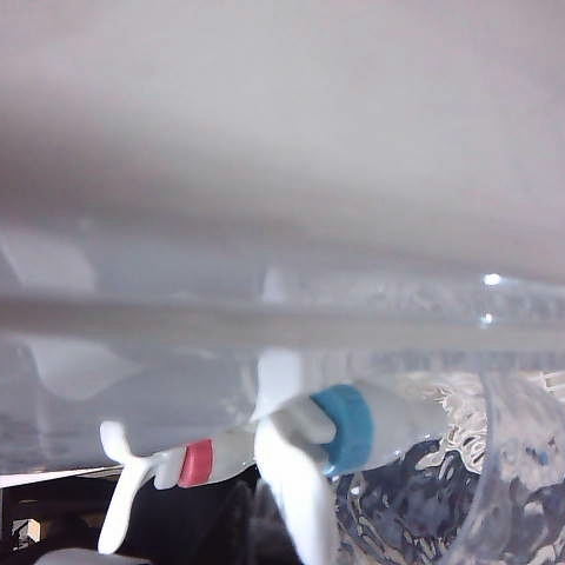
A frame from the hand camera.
Is the red-banded tap at [195, 463] leftward or rightward of the gripper?
left
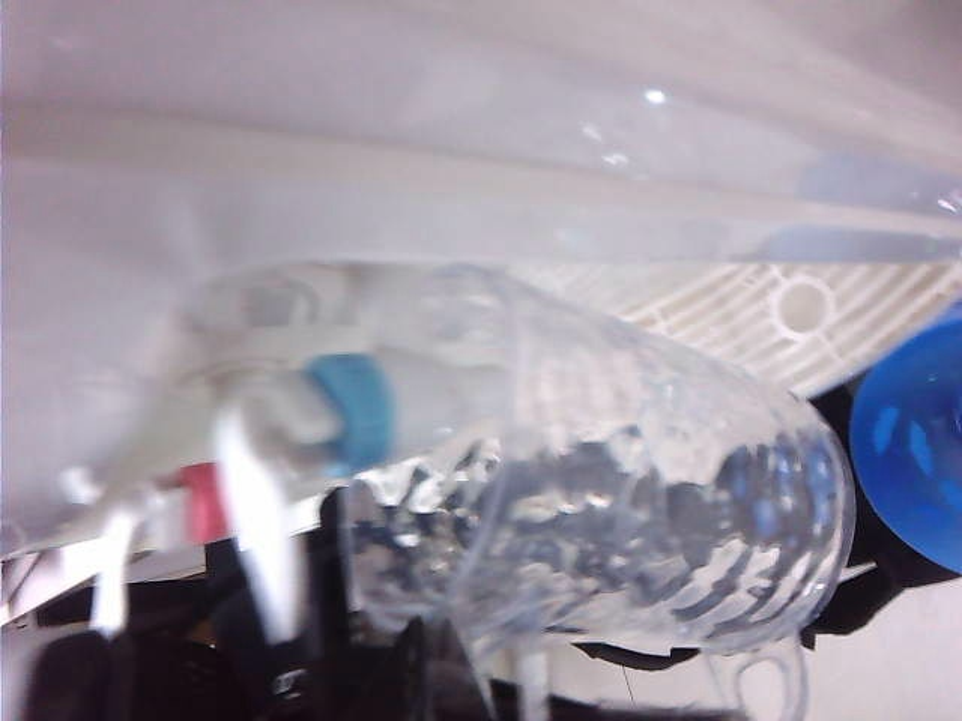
Is the red-banded tap at [203, 503] leftward or rightward of the gripper?
left
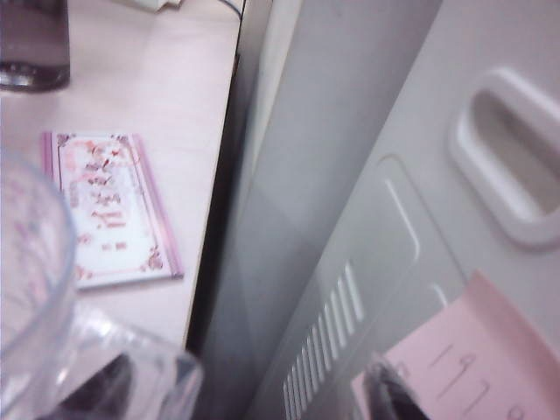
Is the small pink-bordered card at [109, 211] leftward or rightward of the gripper?
left
